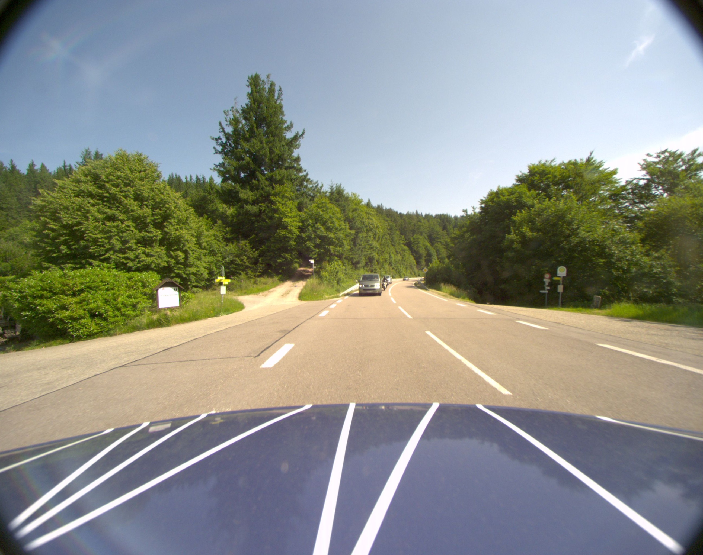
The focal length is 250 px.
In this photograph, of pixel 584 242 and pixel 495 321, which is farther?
pixel 584 242

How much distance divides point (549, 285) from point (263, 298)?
2294 centimetres

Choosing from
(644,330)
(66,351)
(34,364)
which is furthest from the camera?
(66,351)

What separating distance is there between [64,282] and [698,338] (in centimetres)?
2442

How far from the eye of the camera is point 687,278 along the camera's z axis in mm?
18481

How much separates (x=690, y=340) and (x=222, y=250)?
33.4 metres

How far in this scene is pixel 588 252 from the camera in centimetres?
1754

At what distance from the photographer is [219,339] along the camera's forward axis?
748 centimetres

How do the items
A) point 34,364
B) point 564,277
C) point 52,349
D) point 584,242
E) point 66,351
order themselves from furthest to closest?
point 584,242
point 564,277
point 52,349
point 66,351
point 34,364

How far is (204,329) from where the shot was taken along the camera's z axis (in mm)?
10371

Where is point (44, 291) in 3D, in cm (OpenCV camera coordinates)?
(-1434, 52, 1146)

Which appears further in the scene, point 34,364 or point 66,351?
point 66,351

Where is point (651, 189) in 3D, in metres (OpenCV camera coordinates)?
(31.38, -9.58, 25.92)

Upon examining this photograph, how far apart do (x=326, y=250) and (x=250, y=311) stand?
16402mm

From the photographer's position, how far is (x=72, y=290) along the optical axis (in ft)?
38.6

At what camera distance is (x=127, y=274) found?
48.3ft

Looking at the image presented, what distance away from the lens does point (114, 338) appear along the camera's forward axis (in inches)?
476

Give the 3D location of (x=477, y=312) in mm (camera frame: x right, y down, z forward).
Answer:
(5972, 1560, 11819)

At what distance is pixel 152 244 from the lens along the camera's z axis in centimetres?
1790

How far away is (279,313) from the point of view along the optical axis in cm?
1372

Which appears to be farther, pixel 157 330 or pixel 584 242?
pixel 584 242

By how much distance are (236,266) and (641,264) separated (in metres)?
34.2

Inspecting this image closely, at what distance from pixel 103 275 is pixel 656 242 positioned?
39.2 meters
